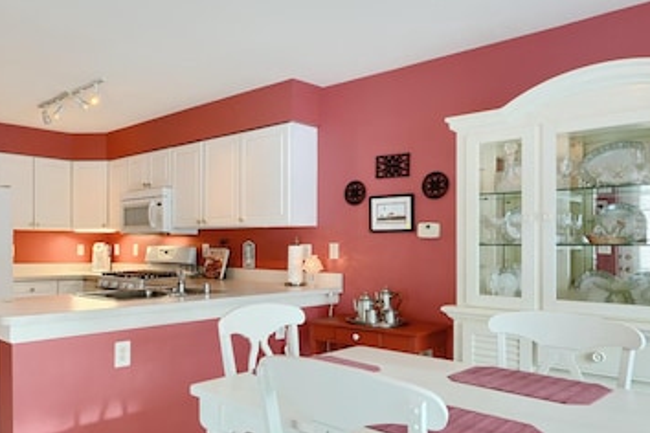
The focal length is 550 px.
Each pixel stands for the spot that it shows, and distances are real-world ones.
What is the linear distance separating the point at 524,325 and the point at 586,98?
3.86 ft

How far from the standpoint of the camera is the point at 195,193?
4.41m

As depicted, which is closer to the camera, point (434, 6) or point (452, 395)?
point (452, 395)

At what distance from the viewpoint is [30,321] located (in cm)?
221

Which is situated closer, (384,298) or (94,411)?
(94,411)

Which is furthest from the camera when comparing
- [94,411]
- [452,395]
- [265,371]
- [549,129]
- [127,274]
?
[127,274]

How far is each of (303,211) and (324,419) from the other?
2.78 meters

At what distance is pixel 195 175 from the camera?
4.42 meters

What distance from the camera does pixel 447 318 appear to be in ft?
11.4

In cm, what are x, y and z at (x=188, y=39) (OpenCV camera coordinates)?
(-77, -98, 301)

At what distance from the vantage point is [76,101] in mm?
4096

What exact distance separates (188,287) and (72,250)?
2.34 metres

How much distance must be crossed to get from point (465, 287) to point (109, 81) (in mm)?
2653

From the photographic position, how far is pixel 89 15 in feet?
8.53

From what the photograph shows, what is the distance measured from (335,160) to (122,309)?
78.5 inches

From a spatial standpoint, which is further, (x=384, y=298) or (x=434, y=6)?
(x=384, y=298)

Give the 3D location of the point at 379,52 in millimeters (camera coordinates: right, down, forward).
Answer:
(295, -975, 3442)

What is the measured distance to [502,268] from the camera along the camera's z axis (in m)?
3.14

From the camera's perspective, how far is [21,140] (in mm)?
4861

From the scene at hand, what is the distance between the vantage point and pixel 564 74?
2908 mm

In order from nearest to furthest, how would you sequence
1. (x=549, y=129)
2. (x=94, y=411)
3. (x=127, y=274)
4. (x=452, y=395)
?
(x=452, y=395) < (x=94, y=411) < (x=549, y=129) < (x=127, y=274)

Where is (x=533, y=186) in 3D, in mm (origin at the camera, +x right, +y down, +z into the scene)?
(1004, -143, 2983)

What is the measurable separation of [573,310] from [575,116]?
919 mm
